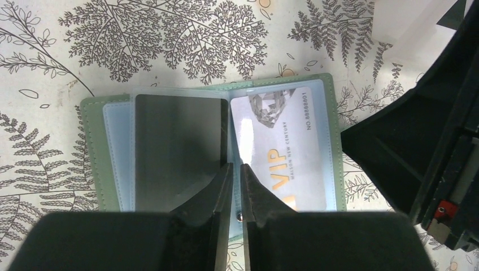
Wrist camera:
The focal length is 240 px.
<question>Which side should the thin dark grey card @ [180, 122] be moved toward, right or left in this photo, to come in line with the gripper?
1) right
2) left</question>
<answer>1) right</answer>
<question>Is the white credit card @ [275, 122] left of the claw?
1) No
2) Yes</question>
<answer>1) No</answer>
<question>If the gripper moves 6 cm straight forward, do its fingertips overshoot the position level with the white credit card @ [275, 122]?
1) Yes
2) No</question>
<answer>1) Yes</answer>
